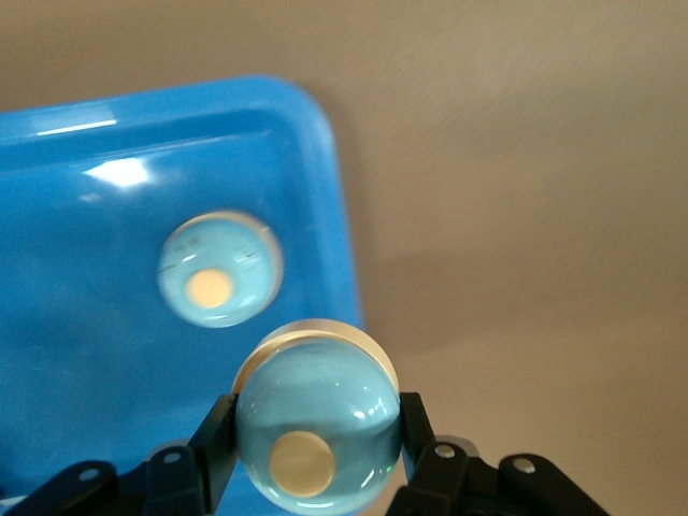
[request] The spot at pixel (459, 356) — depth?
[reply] 10.6 inches
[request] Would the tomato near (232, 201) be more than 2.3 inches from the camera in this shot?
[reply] No tomato in this image
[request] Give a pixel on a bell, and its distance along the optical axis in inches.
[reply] (314, 425), 4.9 inches
